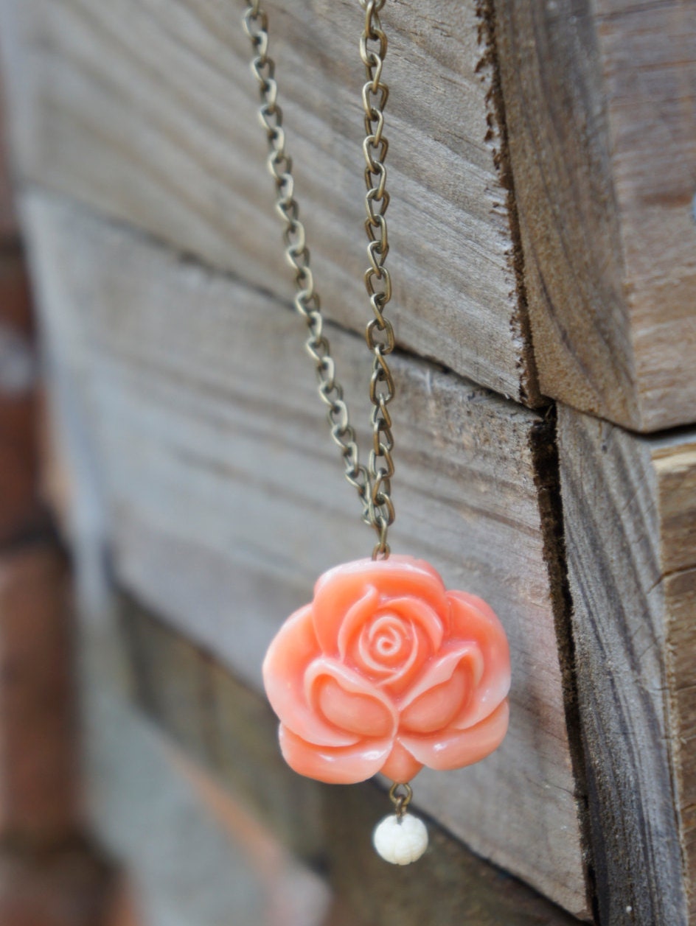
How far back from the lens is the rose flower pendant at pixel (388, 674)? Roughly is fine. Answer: The depth is 0.24 meters.
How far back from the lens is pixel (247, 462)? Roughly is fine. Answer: The depth is 0.35 meters.
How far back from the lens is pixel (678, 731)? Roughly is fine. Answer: The depth is 0.23 meters.
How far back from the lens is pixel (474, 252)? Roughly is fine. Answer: The depth is 0.24 meters.
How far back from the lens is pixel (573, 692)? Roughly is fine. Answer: The depth is 0.25 meters.
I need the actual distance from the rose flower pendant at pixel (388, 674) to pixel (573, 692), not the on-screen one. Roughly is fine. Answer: I get 0.03 meters.
